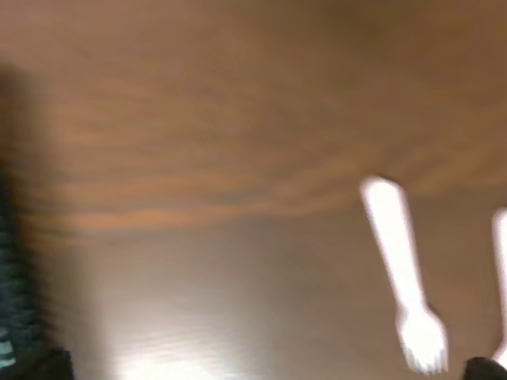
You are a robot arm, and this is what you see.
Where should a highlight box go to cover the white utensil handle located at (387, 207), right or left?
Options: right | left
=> right
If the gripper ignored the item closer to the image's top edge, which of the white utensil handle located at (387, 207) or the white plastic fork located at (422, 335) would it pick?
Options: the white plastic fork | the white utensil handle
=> the white plastic fork
